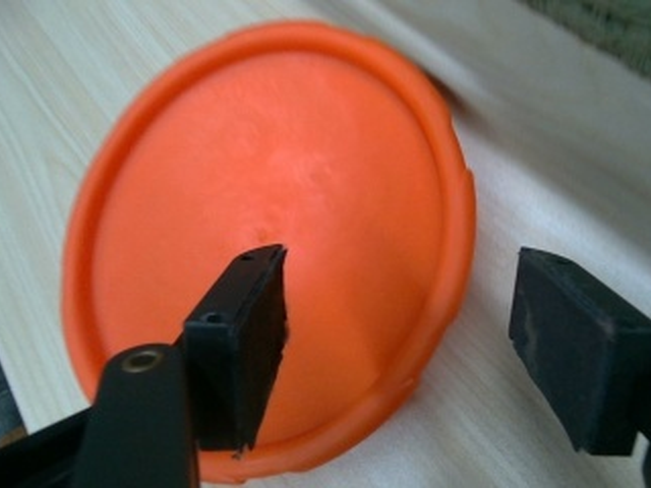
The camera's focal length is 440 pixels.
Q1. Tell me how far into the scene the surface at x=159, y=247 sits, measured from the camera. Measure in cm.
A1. Roughly 16.7 cm.

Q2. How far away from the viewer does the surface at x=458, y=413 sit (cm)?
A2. Roughly 12.3 cm.

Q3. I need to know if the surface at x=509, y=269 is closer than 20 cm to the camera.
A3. Yes.

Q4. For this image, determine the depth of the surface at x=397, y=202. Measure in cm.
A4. Roughly 13.3 cm.

